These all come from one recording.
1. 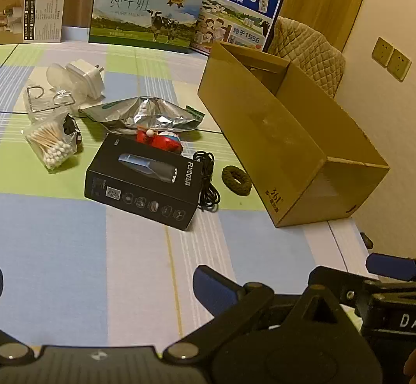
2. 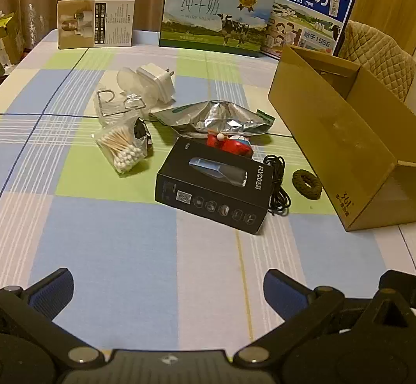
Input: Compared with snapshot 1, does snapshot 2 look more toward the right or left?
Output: left
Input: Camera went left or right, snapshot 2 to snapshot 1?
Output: right
